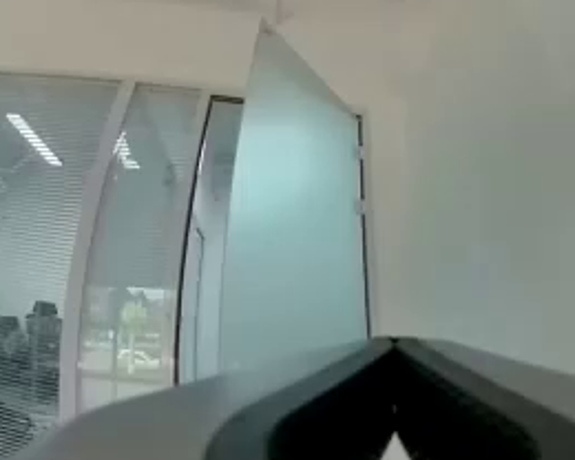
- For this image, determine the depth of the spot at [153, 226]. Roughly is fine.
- 65 in.
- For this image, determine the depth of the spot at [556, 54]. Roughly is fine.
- 28 in.
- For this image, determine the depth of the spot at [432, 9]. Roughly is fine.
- 65 in.
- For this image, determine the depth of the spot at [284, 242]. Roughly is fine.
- 48 in.
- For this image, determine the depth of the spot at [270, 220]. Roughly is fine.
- 47 in.
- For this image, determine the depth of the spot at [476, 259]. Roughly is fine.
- 43 in.
